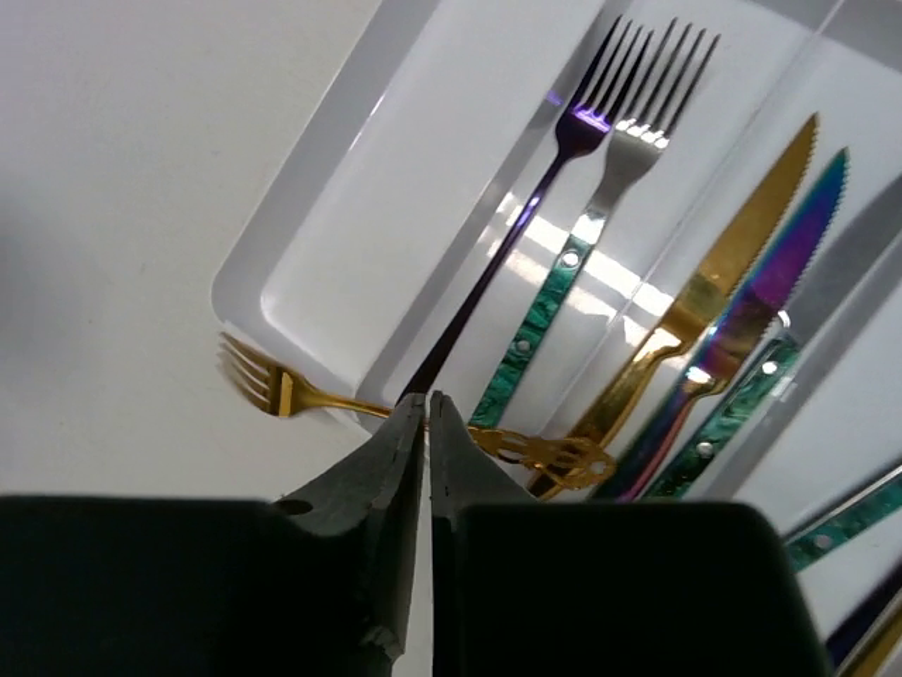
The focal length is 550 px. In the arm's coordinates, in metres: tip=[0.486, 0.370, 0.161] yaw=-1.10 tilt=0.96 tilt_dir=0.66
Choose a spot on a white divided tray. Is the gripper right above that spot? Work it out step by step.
White divided tray: at (381, 222)
Going straight down, the gripper lands at: (504, 393)
Error right in the picture ≈ -0.067 m
Error up in the picture ≈ 0.090 m
Picture right, in the arm's axes = (cos(yaw), sin(yaw)) = (cos(-1.10), sin(-1.10)) = (0.454, -0.891)
Picture up, in the arm's axes = (-sin(yaw), cos(yaw)) = (0.891, 0.454)
Move = error right * picture right + error up * picture up = -0.067 * (0.454, -0.891) + 0.090 * (0.891, 0.454) = (0.050, 0.101) m
Goal = tip + move = (0.486, 0.370) + (0.050, 0.101) = (0.536, 0.471) m
Distance to move = sqrt(0.050^2 + 0.101^2) = 0.113 m
Lined up (within 0.02 m)? 0.113 >= 0.02, so no
